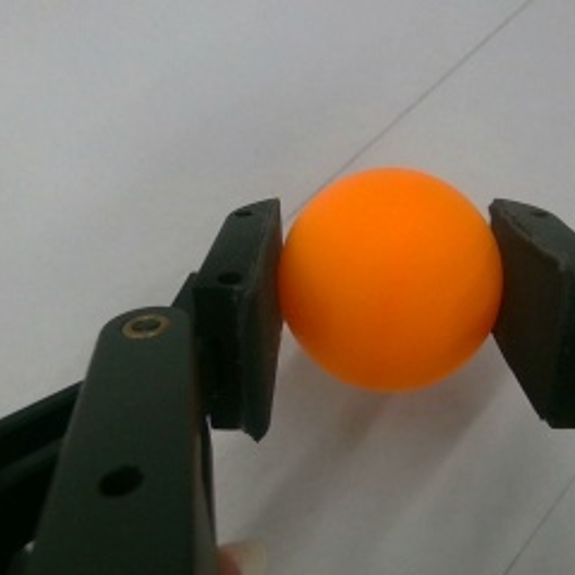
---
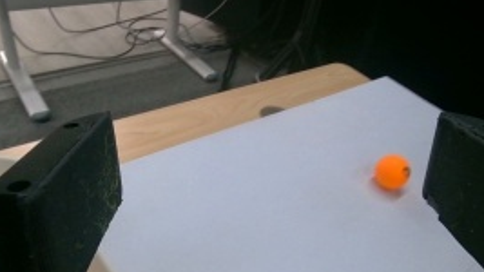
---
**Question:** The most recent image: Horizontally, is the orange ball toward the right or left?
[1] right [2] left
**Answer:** 1

